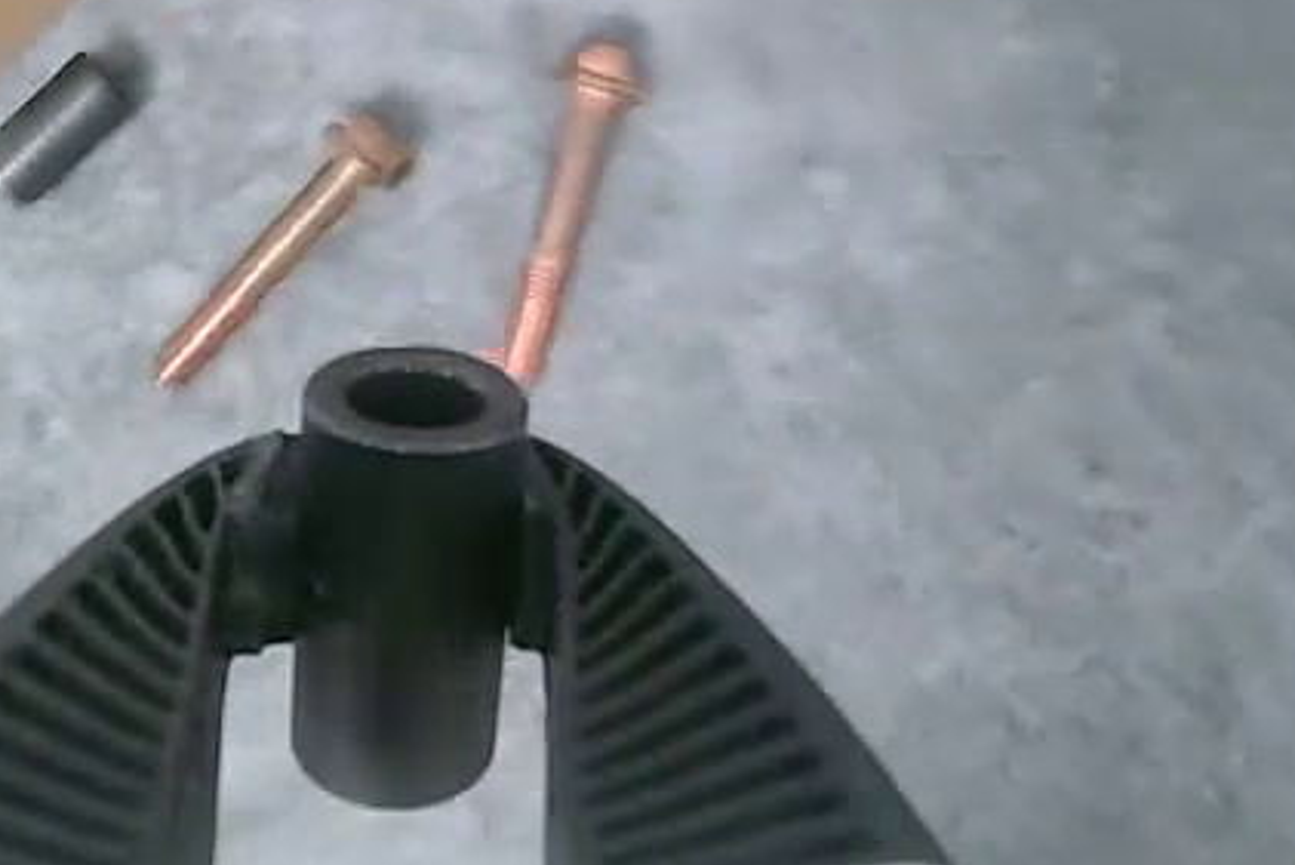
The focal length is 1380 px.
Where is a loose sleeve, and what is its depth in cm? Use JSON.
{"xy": [56, 127], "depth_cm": 31.1}
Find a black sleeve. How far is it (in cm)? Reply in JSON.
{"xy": [404, 617], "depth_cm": 11.9}
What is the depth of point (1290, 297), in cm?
26.8
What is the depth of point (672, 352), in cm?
29.3
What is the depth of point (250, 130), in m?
0.32
